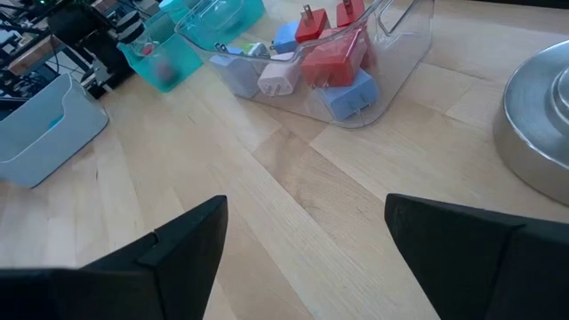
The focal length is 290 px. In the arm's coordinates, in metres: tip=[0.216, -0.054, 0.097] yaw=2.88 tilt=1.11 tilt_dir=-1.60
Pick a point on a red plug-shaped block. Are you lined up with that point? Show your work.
Red plug-shaped block: pixel (315, 22)
Spot straight below the gripper: (374, 288)
Offset right in the image ≈ 0.000 m
Offset up in the image ≈ 0.250 m
Image right, in the arm's axes = (cos(yaw), sin(yaw)) = (cos(2.88), sin(2.88)) = (-0.966, 0.259)
Image up, in the arm's axes = (-sin(yaw), cos(yaw)) = (-0.259, -0.966)
Move = offset right × image right + offset up × image up = 0.000 × (-0.966, 0.259) + 0.250 × (-0.259, -0.966) = (-0.065, -0.241) m
Target = tip + move = (0.216, -0.054) + (-0.065, -0.241) = (0.151, -0.295) m
Distance to move = √((-0.065)² + (-0.241)²) = 0.250 m
Lined up (within 0.02 m)? 0.250 ≥ 0.02, so no
